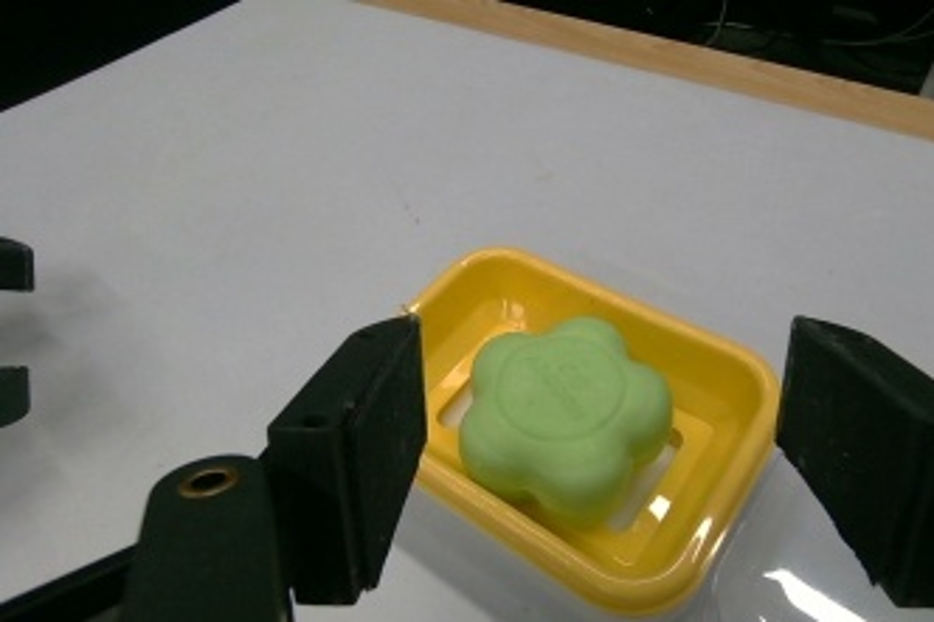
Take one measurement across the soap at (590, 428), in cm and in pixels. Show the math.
True size: about 6.4 cm
Endpoints: (474, 367), (658, 464)
Size in the image = sqrt((658 - 474)^2 + (464 - 367)^2) = 208 px
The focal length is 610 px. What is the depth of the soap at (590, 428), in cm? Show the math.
Distance from the camera = focal length * true size / size in the image = 610 * 6.4 / 208 = 18.8 cm
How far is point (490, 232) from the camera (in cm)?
30.0
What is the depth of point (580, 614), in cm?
18.1
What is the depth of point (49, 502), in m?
0.223
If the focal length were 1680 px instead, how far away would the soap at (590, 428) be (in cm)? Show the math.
Distance from the camera = focal length * true size / size in the image = 1680 * 6.4 / 208 = 51.7 cm
